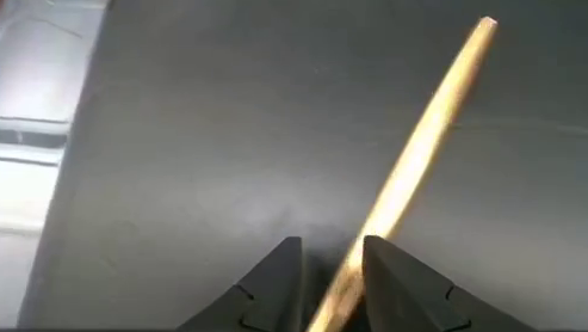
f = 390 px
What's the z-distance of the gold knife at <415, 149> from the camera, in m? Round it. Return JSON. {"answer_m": 0.14}
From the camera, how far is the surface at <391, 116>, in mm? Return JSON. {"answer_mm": 145}
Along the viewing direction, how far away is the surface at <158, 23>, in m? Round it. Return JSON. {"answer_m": 0.17}
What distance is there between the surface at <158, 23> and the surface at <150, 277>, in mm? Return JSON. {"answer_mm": 107}
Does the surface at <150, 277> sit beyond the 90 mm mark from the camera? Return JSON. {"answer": true}
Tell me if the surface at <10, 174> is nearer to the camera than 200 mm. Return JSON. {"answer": true}
